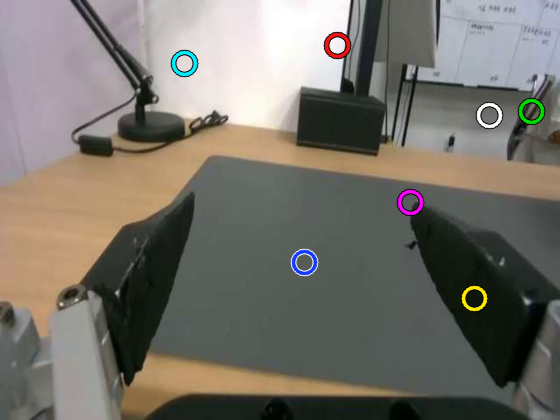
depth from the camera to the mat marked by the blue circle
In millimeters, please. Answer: 325 mm
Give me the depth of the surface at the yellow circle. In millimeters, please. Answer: 92 mm
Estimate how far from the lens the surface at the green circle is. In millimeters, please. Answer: 1918 mm
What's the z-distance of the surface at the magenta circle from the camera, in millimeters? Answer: 483 mm
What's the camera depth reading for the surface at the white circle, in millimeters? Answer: 2814 mm
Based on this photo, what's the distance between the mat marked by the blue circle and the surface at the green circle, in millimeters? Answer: 2391 mm
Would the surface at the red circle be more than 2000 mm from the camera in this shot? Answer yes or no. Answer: no
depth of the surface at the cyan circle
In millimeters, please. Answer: 775 mm
